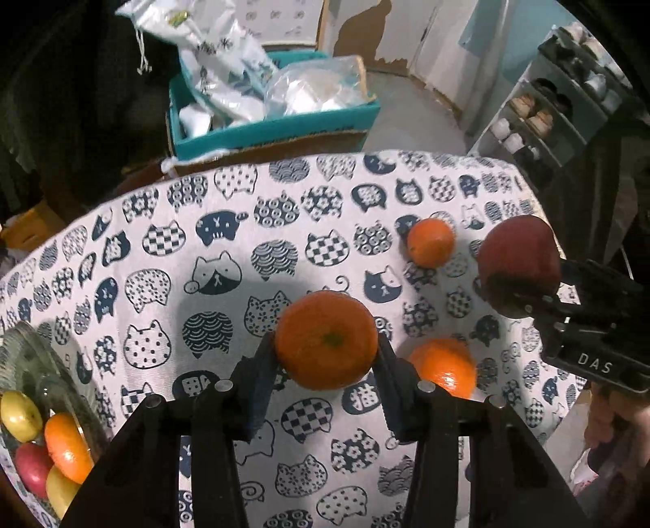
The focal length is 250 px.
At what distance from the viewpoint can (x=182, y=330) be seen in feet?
0.542

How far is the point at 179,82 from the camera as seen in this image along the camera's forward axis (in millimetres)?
302

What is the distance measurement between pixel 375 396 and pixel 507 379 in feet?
0.547

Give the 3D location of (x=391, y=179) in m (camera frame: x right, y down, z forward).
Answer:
(0.075, -0.105, 0.257)

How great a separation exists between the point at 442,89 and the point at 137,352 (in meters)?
1.866

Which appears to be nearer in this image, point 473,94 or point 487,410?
point 487,410

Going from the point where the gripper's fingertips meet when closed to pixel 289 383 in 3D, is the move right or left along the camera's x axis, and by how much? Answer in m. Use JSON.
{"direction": "left", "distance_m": 0.026}

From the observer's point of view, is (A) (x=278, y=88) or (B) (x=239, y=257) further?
(A) (x=278, y=88)

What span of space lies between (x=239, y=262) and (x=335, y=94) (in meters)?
0.356

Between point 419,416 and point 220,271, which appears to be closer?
point 419,416

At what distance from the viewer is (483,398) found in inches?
7.65

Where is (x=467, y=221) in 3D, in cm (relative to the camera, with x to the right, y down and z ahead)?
(18.7, -6.8, 28.0)

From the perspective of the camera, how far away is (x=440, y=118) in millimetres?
1093

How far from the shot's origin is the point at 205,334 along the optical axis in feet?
0.563

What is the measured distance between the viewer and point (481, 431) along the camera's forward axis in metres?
0.056

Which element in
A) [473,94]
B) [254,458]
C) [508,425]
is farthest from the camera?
[473,94]

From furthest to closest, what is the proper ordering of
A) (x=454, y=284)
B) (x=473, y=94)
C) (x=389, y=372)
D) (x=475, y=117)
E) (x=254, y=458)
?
(x=475, y=117), (x=473, y=94), (x=454, y=284), (x=254, y=458), (x=389, y=372)

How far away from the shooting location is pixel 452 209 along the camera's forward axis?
10.87 inches

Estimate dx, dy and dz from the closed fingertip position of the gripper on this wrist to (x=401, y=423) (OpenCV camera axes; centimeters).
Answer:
(2.4, 1.0, -6.8)

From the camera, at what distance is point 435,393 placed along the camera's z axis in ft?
0.224

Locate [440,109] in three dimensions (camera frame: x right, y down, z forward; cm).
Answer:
(70.8, -99.8, 114.8)

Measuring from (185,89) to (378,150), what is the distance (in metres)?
0.730

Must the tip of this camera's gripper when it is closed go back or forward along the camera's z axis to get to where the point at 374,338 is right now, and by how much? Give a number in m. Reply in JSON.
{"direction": "back", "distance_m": 0.031}

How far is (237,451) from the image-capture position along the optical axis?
142mm

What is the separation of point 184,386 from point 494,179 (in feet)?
1.487

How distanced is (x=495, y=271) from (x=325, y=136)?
13.68 inches

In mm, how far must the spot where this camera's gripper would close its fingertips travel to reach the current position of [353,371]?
40
